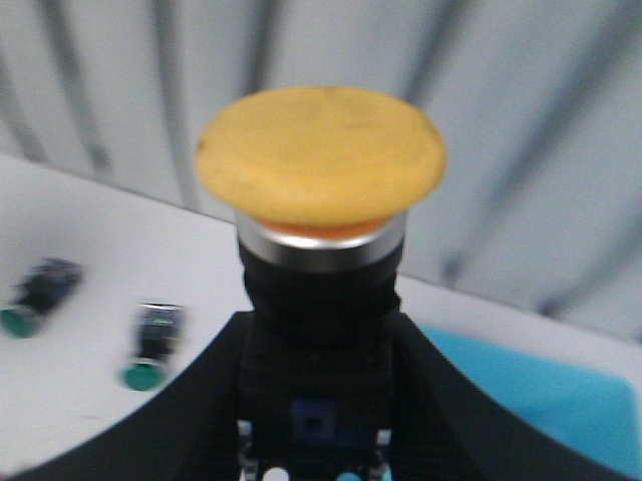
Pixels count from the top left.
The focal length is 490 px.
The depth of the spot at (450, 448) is 6.6 cm.
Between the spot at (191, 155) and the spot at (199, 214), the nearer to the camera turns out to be the spot at (191, 155).
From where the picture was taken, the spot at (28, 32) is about 44.7 cm away.
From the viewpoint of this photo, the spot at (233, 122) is 9.1 cm away.
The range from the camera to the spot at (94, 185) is 61.7 cm.
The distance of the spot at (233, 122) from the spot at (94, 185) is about 58.9 cm.
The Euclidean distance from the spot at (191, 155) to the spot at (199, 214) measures 10.9 cm.
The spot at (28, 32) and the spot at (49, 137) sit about 14.6 cm from each other.
